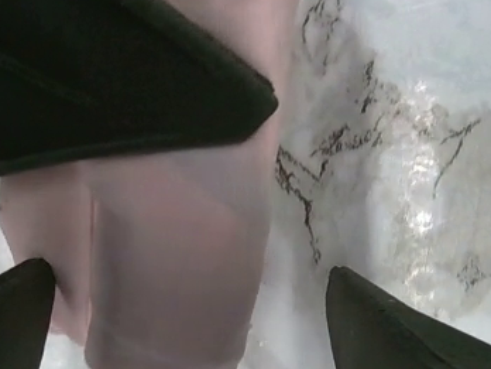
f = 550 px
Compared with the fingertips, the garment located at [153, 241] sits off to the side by 0.006 m to the left.
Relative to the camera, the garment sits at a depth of 0.130 m.
